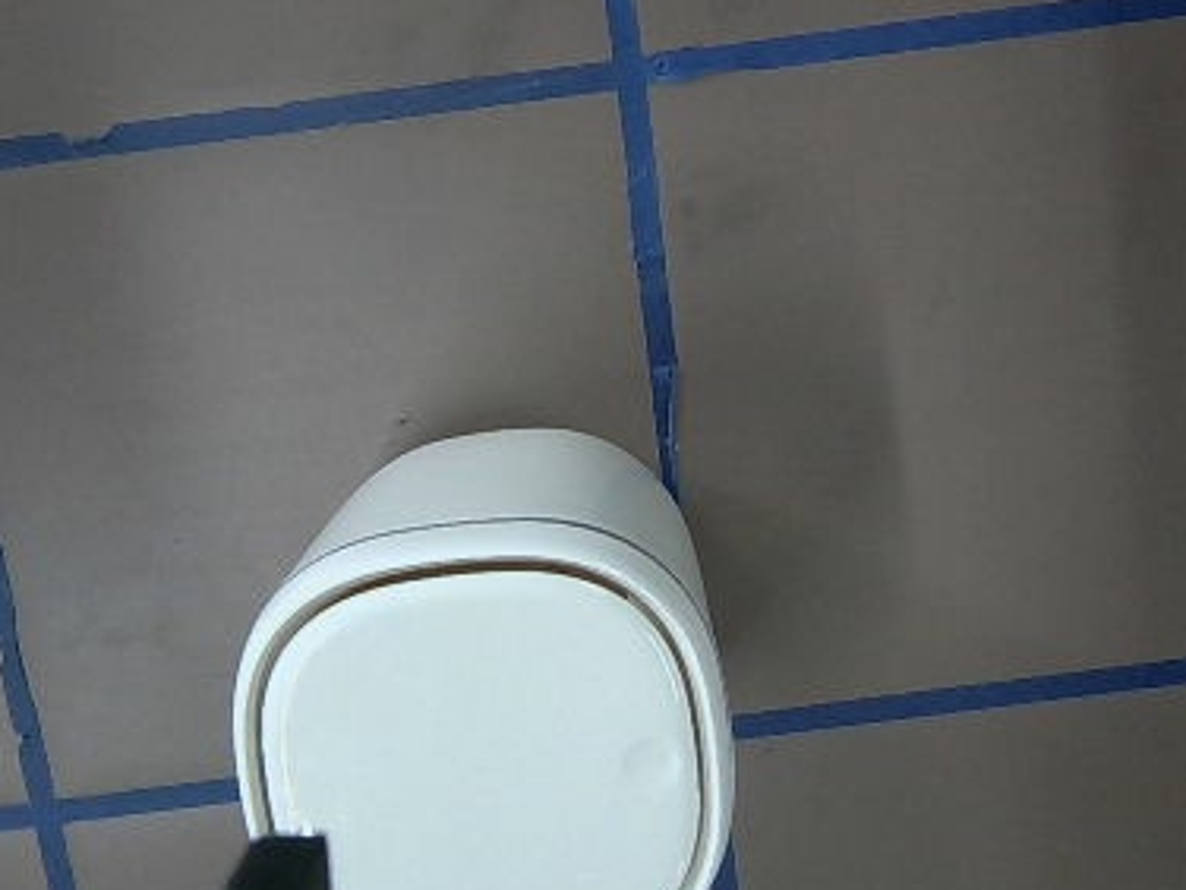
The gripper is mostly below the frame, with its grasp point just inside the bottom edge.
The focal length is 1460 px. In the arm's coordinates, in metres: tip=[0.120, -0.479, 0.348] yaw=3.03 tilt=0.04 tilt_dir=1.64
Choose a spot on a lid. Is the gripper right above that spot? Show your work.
Lid: at (481, 730)
Where the gripper would land: (689, 359)
Offset right in the image ~ -0.059 m
Offset up in the image ~ -0.077 m
Image right, in the arm's axes = (cos(yaw), sin(yaw)) = (cos(3.03), sin(3.03)) = (-0.994, 0.111)
Image up, in the arm's axes = (-sin(yaw), cos(yaw)) = (-0.111, -0.994)
Move = offset right * image right + offset up * image up = -0.059 * (-0.994, 0.111) + (-0.077) * (-0.111, -0.994) = (0.067, 0.070) m
Goal = tip + move = (0.120, -0.479) + (0.067, 0.070) = (0.187, -0.409) m
Length of the move = sqrt(0.067**2 + 0.070**2) = 0.097 m
Lined up (within 0.02 m)? 0.097 >= 0.02, so no
